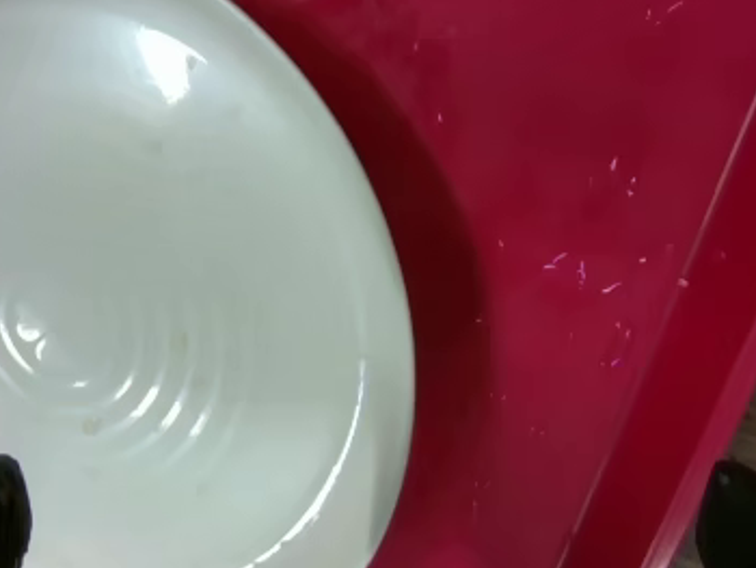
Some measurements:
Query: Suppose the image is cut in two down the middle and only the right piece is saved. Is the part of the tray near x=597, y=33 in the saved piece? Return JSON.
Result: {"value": "yes"}
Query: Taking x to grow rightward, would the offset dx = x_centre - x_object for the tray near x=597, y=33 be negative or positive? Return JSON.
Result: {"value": "negative"}
